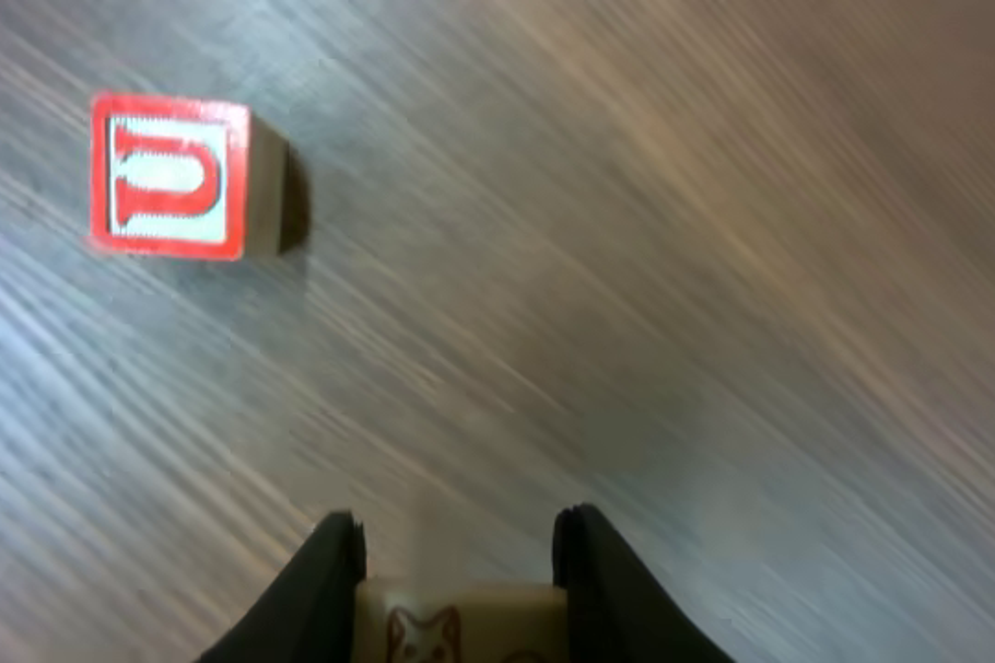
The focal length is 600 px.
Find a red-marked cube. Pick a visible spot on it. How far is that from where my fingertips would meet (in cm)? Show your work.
Where the fingertips would meet: pixel (462, 545), depth ~ 9.5 cm
Red-marked cube: pixel (190, 159), depth ~ 11.4 cm
Ahead = object depth - fingertip depth = 11.4 - 9.5 = 1.9 cm
Right of the fingertips ~ -5.2 cm
Down from the fingertips ~ -6.7 cm
Distance = sqrt(ahead**2 + right**2 + down**2) = sqrt(1.9**2 + (-5.2)**2 + (-6.7)**2) = 8.7 cm
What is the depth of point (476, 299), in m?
0.153
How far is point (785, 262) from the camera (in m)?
0.157
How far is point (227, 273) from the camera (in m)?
0.148
